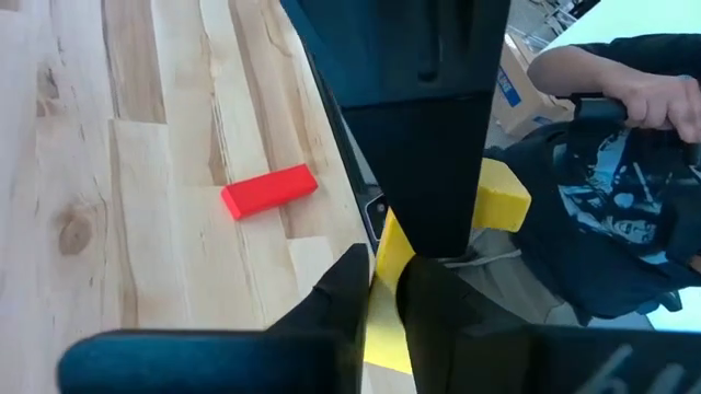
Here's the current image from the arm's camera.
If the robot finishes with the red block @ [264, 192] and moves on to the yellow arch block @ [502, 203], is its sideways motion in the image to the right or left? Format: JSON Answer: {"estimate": "right"}
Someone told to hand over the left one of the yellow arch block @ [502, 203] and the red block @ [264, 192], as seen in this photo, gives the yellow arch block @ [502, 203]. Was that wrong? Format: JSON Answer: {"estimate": "yes"}
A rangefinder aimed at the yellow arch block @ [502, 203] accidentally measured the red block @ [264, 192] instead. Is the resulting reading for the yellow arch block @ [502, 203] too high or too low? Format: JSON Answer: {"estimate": "too high"}
